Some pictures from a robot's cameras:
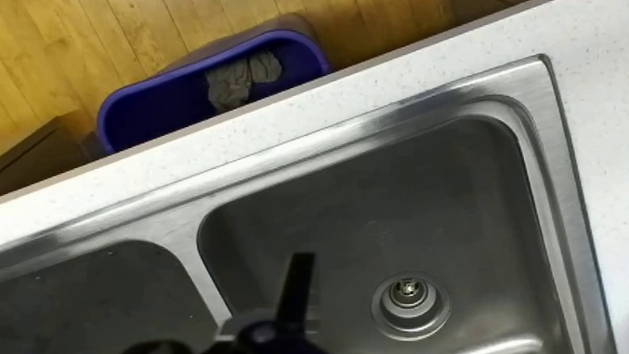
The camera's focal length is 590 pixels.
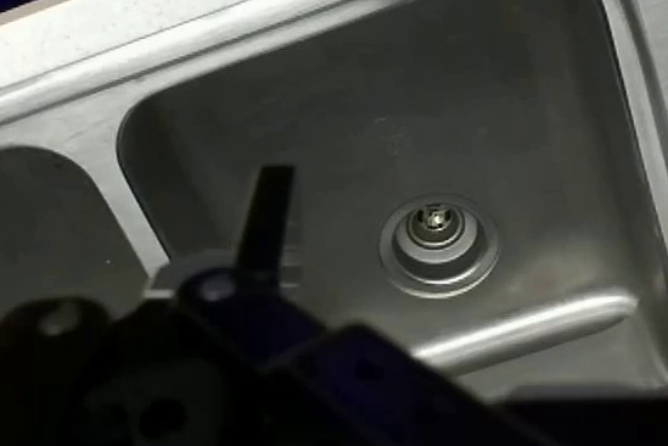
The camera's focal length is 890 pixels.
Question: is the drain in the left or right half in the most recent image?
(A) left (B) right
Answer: (B)

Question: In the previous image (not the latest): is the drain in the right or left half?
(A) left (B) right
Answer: (B)

